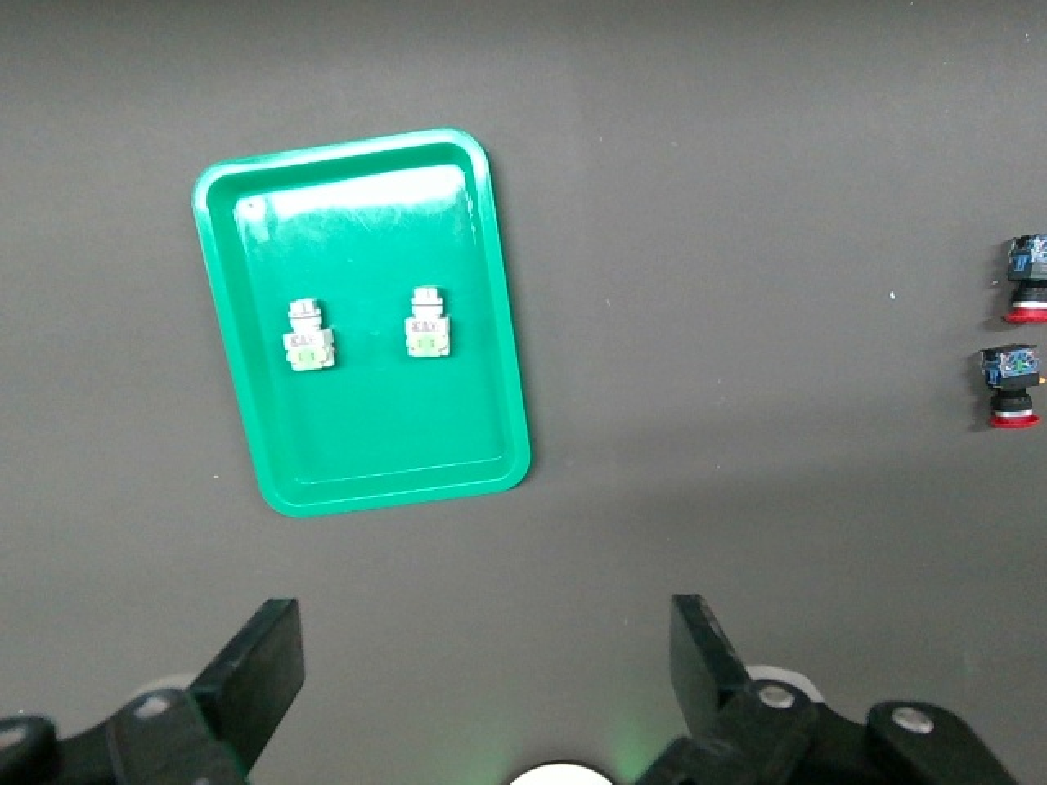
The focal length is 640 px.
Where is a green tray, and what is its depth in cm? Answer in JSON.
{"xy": [350, 224], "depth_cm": 58.3}
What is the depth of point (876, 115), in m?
0.560
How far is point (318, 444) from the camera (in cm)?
62.7
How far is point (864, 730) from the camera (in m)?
0.104
